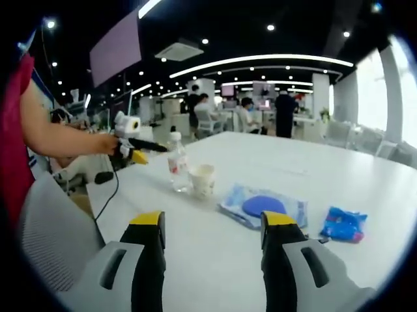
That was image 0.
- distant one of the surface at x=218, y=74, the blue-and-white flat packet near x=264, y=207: The surface at x=218, y=74.
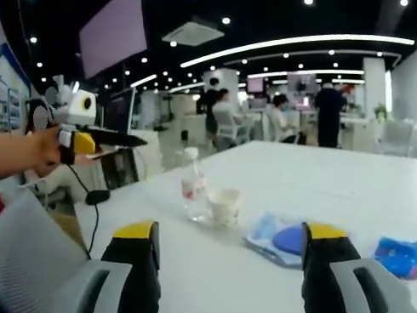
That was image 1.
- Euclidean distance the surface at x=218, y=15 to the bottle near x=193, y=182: 138 in.
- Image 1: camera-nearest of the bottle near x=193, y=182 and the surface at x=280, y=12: The bottle near x=193, y=182.
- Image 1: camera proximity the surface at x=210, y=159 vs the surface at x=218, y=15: The surface at x=210, y=159.
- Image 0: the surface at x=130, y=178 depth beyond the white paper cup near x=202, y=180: 6 in.
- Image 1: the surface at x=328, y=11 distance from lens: 74 in.
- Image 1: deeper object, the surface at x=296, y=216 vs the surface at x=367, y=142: The surface at x=367, y=142.
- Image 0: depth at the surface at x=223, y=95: 140 in.
